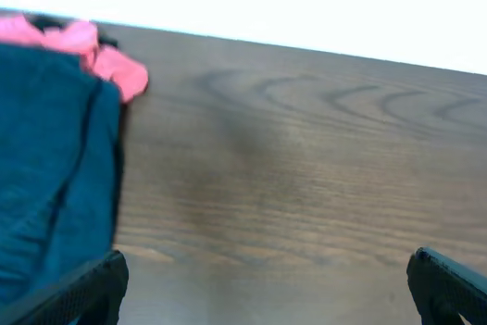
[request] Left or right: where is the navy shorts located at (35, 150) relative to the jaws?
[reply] left
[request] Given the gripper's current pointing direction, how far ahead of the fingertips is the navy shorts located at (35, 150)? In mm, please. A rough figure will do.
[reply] 213
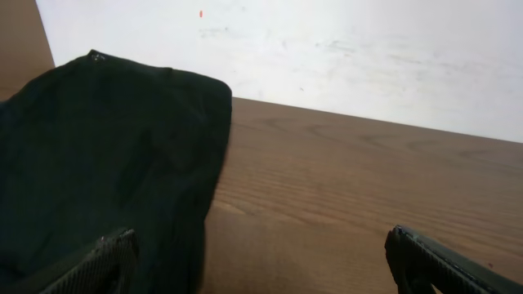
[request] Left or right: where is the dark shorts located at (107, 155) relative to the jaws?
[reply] left
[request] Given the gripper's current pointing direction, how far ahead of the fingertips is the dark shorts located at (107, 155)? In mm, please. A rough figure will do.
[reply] 169
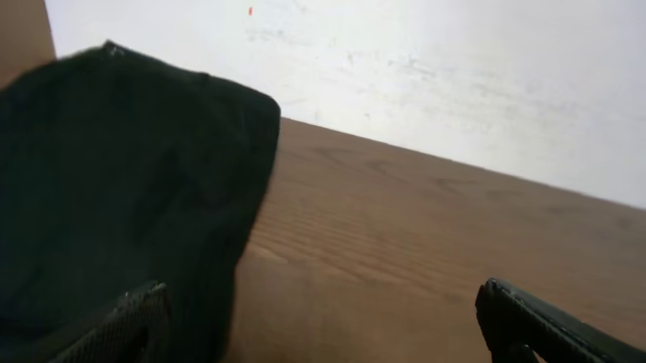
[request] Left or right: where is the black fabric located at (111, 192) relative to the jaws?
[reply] left
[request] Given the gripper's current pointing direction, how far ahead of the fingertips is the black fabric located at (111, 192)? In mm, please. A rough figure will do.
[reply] 153
